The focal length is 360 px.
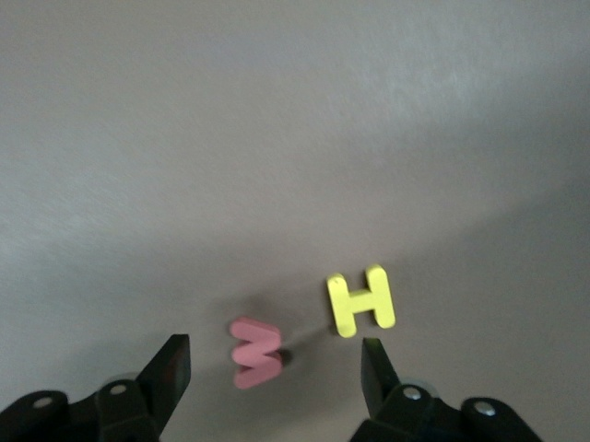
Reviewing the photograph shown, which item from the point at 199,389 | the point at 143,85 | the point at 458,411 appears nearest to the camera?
the point at 458,411

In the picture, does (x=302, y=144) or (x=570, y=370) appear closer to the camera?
(x=302, y=144)

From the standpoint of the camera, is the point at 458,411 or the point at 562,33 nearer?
the point at 458,411

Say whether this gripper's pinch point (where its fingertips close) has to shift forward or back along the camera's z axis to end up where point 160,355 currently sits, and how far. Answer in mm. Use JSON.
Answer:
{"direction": "back", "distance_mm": 32}

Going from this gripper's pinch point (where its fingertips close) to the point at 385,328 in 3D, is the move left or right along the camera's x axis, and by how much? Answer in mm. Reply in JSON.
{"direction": "right", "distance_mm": 56}

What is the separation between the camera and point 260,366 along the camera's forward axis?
0.18 metres

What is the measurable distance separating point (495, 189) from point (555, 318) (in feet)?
0.26

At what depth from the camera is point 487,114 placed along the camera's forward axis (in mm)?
173

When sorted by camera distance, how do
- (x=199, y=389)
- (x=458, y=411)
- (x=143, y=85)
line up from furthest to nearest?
(x=199, y=389) > (x=143, y=85) > (x=458, y=411)

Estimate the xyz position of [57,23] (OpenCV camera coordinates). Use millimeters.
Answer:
(-108, -91, 160)

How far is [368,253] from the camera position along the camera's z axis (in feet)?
0.59

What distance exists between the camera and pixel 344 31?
165 millimetres

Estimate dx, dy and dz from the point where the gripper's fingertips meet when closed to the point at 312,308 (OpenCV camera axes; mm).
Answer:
(18, -19, 18)

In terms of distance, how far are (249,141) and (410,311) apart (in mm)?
118

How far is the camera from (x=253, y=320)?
7.11 inches

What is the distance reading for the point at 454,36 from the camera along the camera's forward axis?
0.17m

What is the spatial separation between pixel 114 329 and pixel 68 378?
0.120 ft

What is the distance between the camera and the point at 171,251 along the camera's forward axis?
0.576 feet

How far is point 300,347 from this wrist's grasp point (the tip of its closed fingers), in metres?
0.02

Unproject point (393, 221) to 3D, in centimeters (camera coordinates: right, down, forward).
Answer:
(4.7, -0.2, 17.8)

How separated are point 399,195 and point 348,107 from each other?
50 millimetres

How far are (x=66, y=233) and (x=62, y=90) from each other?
6.7 centimetres

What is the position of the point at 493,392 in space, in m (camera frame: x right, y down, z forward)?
(0.106, 0.091, 0.192)

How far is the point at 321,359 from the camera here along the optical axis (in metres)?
0.19

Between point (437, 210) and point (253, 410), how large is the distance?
141 mm

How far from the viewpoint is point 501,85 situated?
0.17m
